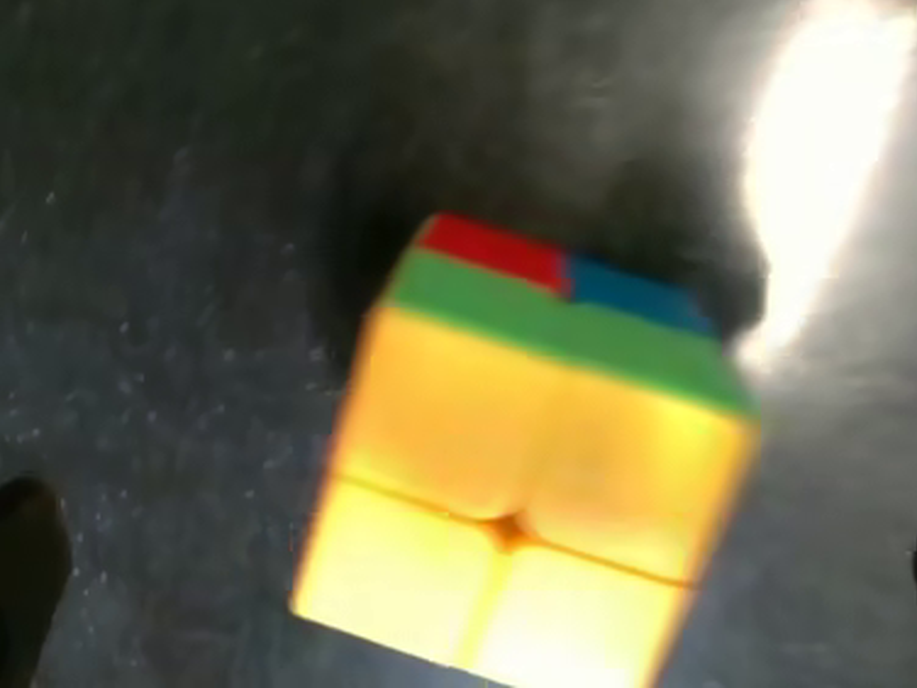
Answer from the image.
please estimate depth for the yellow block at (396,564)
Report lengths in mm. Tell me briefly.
Measured from the camera, the yellow block at (396,564) is 109mm away.
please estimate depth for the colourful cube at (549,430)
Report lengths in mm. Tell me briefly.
Measured from the camera, the colourful cube at (549,430) is 102mm away.
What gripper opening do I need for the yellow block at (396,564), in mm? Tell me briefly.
The real-world width of the yellow block at (396,564) is close to 25mm.
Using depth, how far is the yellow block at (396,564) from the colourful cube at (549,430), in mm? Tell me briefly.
From the yellow block at (396,564) to the colourful cube at (549,430) it is 29mm.
